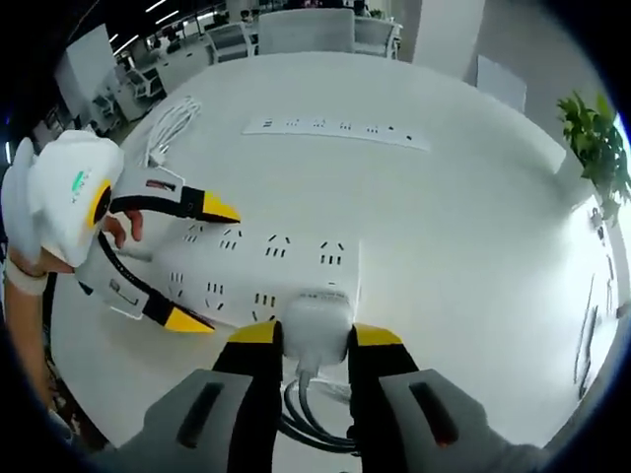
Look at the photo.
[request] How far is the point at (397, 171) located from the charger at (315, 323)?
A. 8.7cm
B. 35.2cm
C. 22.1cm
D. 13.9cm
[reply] C
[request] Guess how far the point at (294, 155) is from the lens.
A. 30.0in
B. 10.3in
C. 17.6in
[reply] B
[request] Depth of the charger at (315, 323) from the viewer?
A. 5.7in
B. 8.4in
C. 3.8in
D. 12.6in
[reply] C
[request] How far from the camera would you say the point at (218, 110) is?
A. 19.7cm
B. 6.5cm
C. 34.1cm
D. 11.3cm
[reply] C
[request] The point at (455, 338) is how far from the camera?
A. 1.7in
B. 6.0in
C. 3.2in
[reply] B
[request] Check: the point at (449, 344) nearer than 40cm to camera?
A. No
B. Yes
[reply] B
